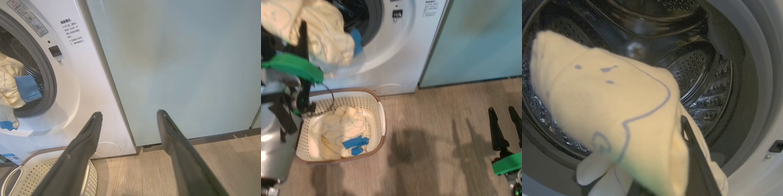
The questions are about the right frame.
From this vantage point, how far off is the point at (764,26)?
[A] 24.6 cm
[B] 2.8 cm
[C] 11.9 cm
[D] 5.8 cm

[C] 11.9 cm

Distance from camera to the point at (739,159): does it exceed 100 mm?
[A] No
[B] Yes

[B] Yes

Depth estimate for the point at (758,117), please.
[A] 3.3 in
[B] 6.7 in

[B] 6.7 in

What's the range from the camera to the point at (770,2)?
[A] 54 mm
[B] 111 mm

[B] 111 mm

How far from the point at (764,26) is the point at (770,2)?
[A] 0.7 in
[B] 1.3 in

[A] 0.7 in

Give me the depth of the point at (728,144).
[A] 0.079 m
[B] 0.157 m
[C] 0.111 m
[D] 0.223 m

[D] 0.223 m

